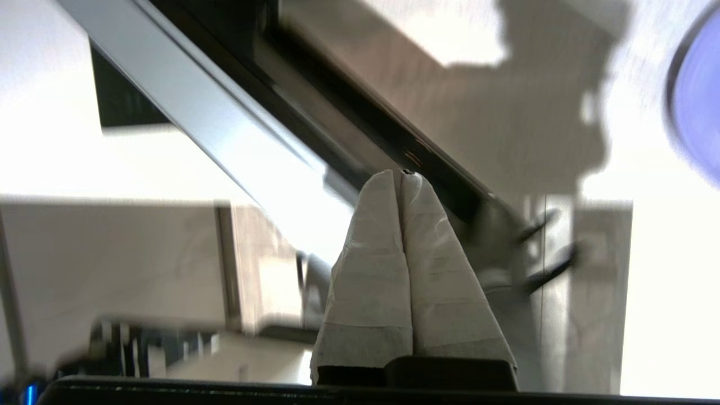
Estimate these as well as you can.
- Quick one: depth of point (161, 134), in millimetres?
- Roughly 530 millimetres.
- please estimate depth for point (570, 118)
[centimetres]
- Roughly 33 centimetres.
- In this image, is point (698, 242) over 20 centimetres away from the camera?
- Yes.
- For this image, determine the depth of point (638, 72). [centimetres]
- Roughly 31 centimetres.
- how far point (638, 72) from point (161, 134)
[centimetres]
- Roughly 58 centimetres.
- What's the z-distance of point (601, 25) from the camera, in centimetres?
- Roughly 31 centimetres.
